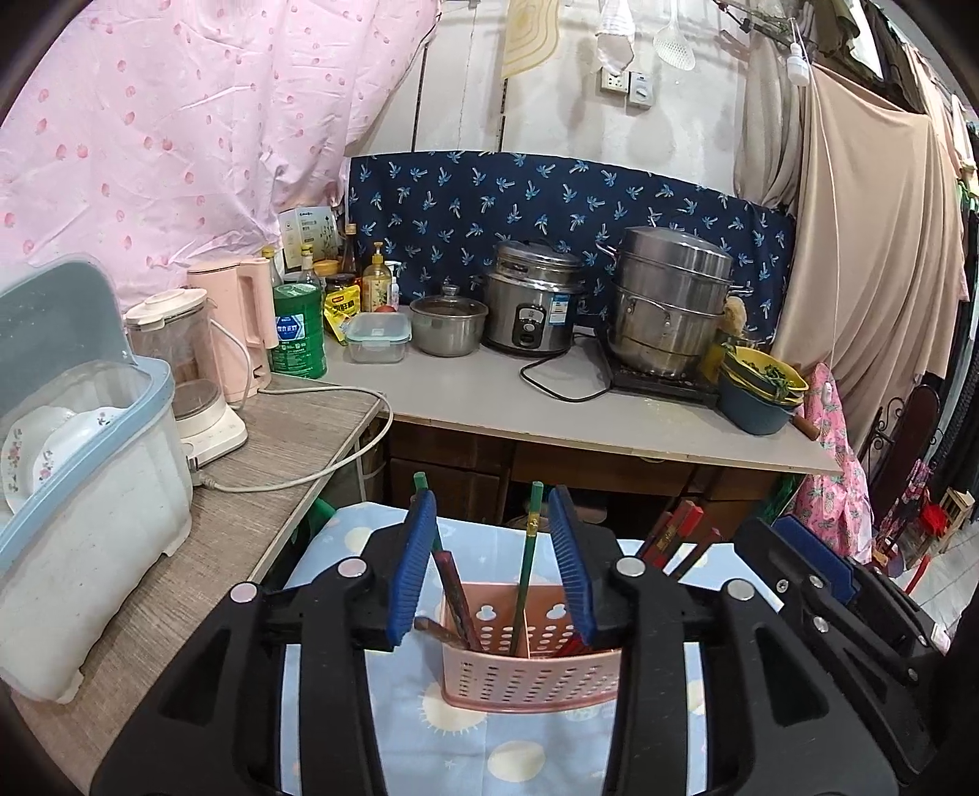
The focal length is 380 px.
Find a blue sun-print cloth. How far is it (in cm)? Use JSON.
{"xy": [440, 211], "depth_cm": 103.6}
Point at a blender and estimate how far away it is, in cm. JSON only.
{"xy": [171, 324], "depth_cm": 35.2}
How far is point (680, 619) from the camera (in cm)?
6.1
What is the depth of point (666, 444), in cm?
65.2
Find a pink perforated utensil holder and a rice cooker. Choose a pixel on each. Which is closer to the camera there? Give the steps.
Pink perforated utensil holder: pixel (487, 681), depth ≈ 22.8 cm
Rice cooker: pixel (535, 286), depth ≈ 83.3 cm
Comparison: 22.8 < 83.3
Answer: pink perforated utensil holder
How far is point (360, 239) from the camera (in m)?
1.097
